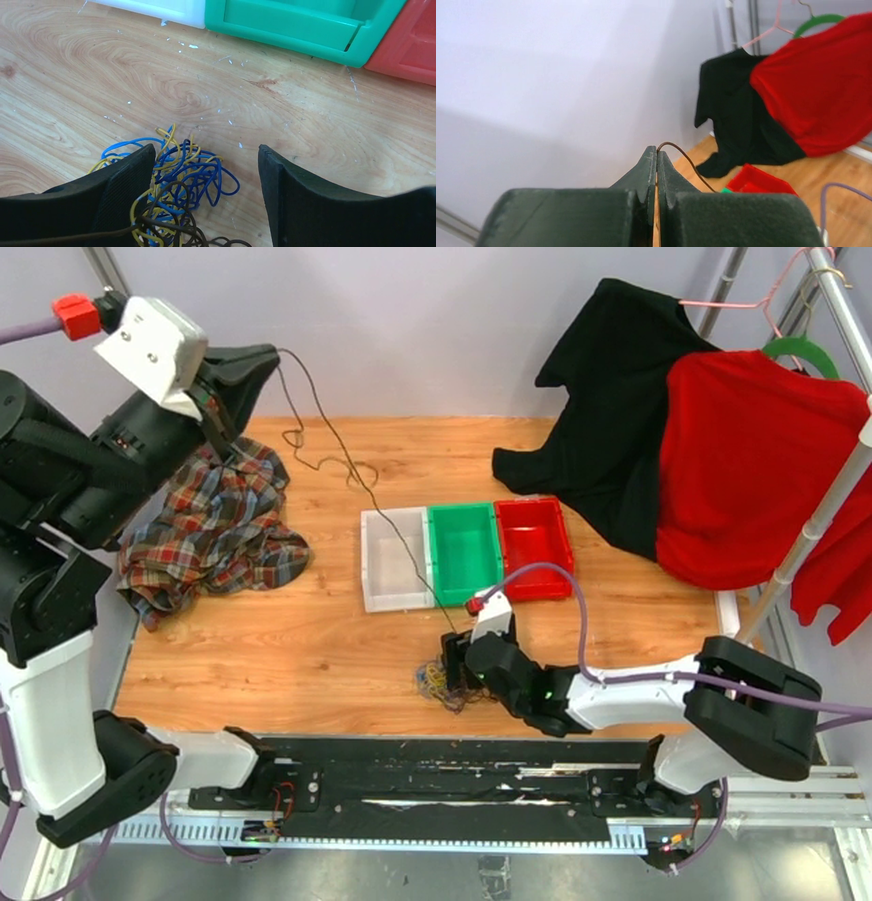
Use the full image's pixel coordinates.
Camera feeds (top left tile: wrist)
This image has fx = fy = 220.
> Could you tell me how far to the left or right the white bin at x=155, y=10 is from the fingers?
4.5 centimetres left
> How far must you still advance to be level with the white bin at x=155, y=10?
About 10.7 centimetres
